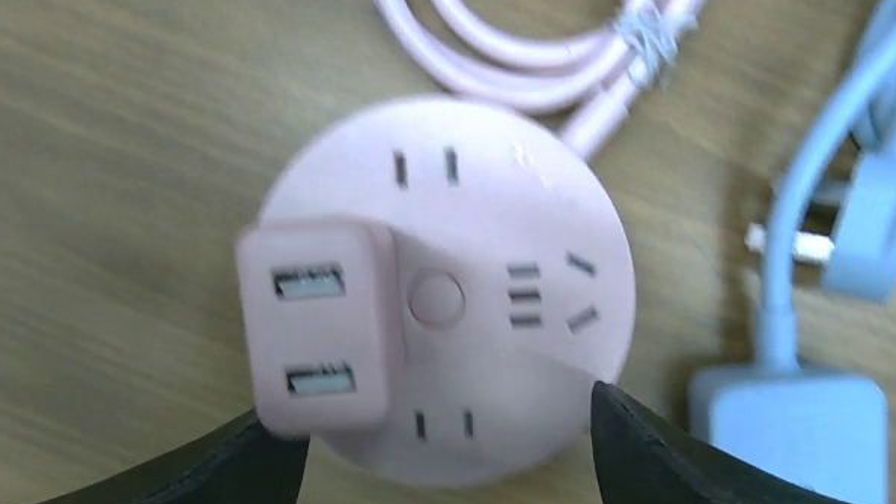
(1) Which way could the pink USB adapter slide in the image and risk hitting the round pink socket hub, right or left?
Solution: right
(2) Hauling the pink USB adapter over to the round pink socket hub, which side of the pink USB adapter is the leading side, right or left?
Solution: right
